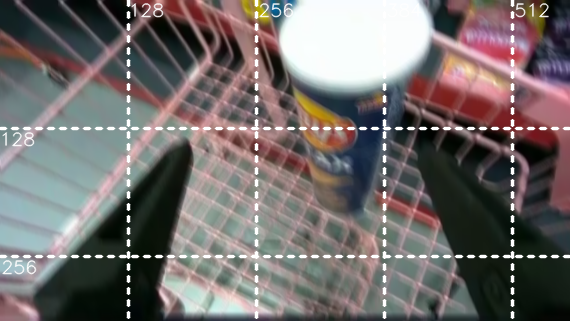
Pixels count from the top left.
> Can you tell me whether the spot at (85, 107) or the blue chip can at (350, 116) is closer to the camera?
the blue chip can at (350, 116)
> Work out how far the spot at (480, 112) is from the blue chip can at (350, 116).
431 millimeters
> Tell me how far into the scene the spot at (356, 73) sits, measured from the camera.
120 millimeters
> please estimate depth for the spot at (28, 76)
1193 millimeters
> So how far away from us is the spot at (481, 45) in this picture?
456 millimeters
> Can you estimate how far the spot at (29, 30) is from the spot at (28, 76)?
184 millimeters
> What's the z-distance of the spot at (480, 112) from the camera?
459 millimeters
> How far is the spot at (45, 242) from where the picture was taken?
985 millimeters
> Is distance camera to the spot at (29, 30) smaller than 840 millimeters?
no
